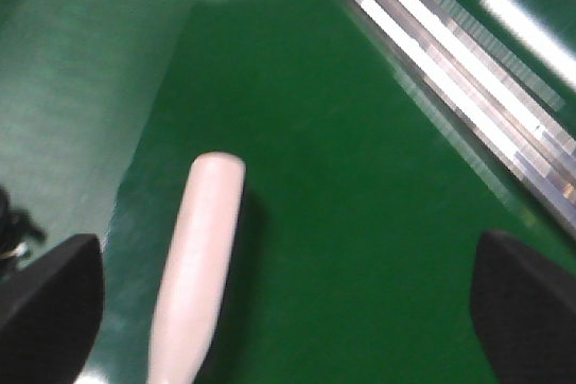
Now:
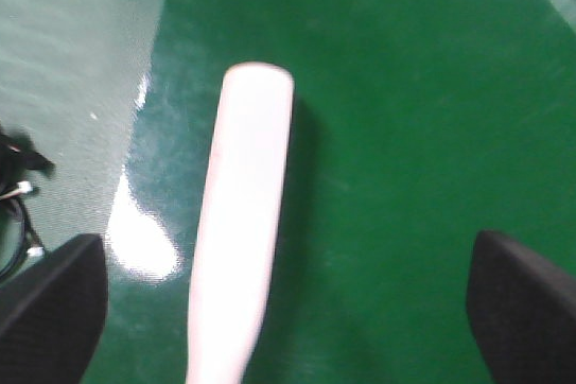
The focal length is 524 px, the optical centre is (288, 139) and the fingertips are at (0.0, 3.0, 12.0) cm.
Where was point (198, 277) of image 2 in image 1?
[162, 306]
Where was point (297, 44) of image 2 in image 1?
[249, 150]
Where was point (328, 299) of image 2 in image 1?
[266, 350]
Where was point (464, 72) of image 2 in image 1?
[376, 176]
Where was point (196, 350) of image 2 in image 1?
[156, 362]
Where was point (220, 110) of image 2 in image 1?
[187, 188]
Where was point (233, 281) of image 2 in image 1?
[190, 308]
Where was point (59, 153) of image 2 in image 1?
[51, 226]
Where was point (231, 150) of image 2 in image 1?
[194, 212]
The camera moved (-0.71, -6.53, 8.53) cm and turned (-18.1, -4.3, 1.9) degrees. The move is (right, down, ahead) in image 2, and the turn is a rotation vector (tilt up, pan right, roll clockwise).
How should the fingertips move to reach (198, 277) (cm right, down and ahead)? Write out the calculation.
Match in image 1: (162, 306)
Lens distortion: small
Without the rotation = (162, 306) rotated by (18.1, 4.3, -1.9) degrees = (211, 137)
Disparity in y = 137 - 277 = -140 px
Pixels from centre = 137 - 139 = -2 px
Depth = (focal length * move down - pixels from centre * move ahead) / disparity = (524 * (-6.53) - (-2) * 8.53) / (-140) = (-3421.72 - (-17.06)) / (-140) = -3404.66 / (-140) = 24.3 cm
Right of the camera = (x - centre x) * depth / focal length = (198 - 288) * 24.3 / 524 = -4.2 cm
Down from the camera = (y - centre y) * depth / focal length = (277 - 139) * 24.3 / 524 = 6.4 cm
Offset = (right, down, depth) - fingertips = (-4.2, 6.4, 24.3) - (0.0, 3.0, 12.0) = (-4.2, 3.4, 12.3) cm
Between the fingers? no
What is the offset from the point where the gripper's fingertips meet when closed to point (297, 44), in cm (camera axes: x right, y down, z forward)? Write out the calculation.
Match in image 1: (249, 150)
Lens distortion: small
Without the rotation = (249, 150) rotated by (18.1, 4.3, -1.9) degrees = (285, -19)
Disparity in y = -19 - 44 = -63 px
Pixels from centre = -19 - 139 = -158 px
Depth = (focal length * move down - pixels from centre * move ahead) / disparity = (524 * (-6.53) - (-158) * 8.53) / (-63) = (-3421.72 - (-1347.74)) / (-63) = -2073.98 / (-63) = 32.9 cm
Right of the camera = (x - centre x) * depth / focal length = (297 - 288) * 32.9 / 524 = 0.6 cm
Down from the camera = (y - centre y) * depth / focal length = (44 - 139) * 32.9 / 524 = -6.0 cm
Offset = (right, down, depth) - fingertips = (0.6, -6.0, 32.9) - (0.0, 3.0, 12.0) = (0.6, -9.0, 20.9) cm
Between the fingers? no
